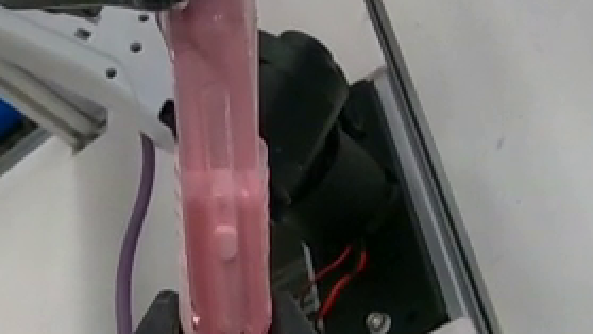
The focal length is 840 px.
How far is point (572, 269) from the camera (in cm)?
40.7
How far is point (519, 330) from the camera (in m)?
0.409
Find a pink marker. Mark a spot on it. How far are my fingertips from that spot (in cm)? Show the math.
Where the fingertips would meet: at (229, 292), depth ≈ 14.9 cm
Pink marker: at (213, 28), depth ≈ 10.3 cm
Forward = object depth - fingertip depth = 10.3 - 14.9 = -4.6 cm
Right of the fingertips ≈ -0.2 cm
Down from the fingertips ≈ -3.8 cm
Total distance = sqrt(forward^2 + right^2 + down^2) = sqrt((-4.6)^2 + (-0.2)^2 + (-3.8)^2) = 6.0 cm
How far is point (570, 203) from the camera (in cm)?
42.6
